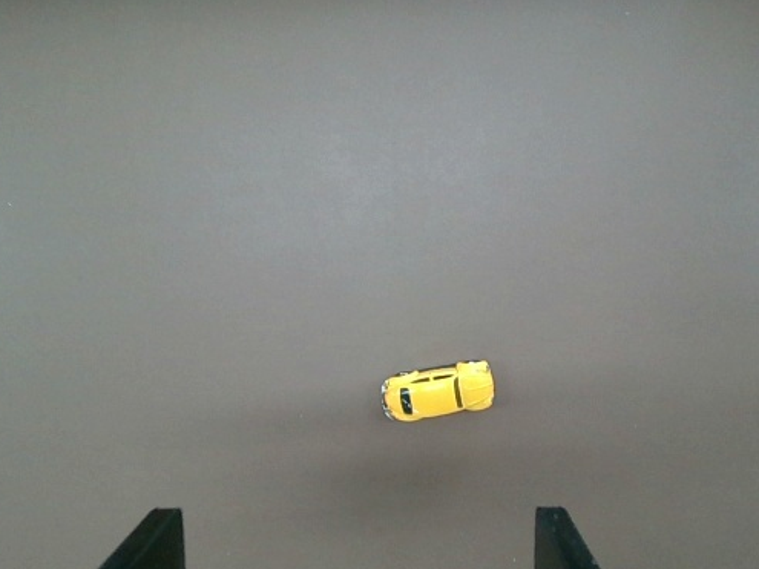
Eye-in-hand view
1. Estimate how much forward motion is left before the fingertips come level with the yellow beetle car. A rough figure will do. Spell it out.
Forty centimetres
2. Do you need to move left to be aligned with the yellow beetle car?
No
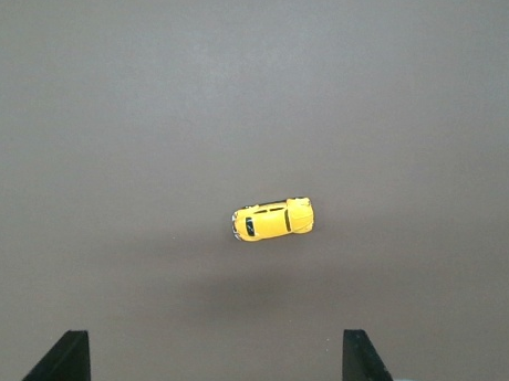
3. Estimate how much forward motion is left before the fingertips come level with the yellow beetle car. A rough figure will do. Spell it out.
Forty centimetres
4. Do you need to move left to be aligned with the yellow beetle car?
No
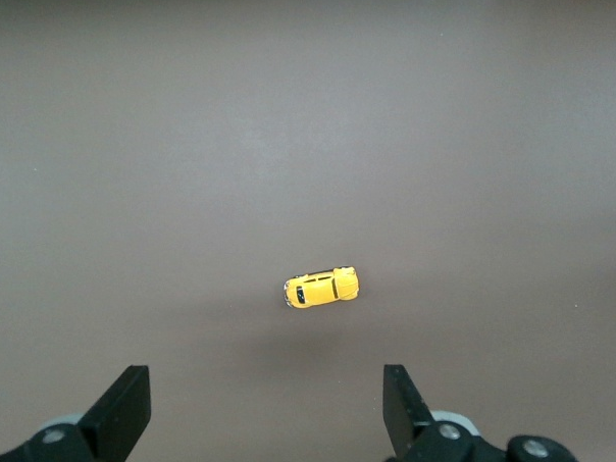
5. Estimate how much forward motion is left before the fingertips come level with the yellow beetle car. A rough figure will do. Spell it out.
Forty centimetres
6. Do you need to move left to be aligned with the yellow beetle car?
No
